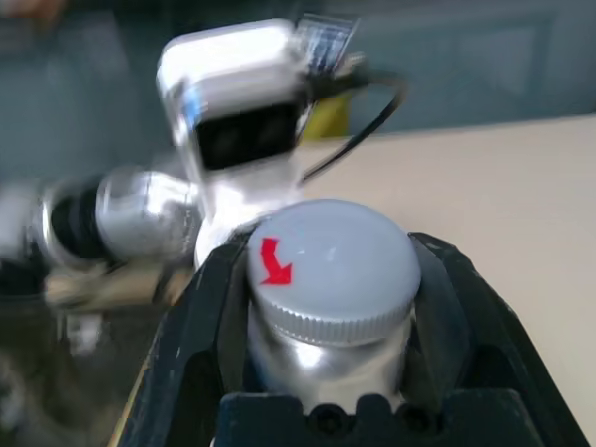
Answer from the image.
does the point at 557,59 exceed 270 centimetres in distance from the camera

no

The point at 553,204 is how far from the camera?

approximately 44.2 centimetres

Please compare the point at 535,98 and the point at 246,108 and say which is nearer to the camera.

the point at 246,108

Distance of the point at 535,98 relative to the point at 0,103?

approximately 178.5 centimetres

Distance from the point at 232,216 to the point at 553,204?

approximately 40.6 centimetres

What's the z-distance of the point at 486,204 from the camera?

approximately 46.1 centimetres

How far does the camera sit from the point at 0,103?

approximately 131.2 centimetres

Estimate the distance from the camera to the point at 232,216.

approximately 19.3 centimetres

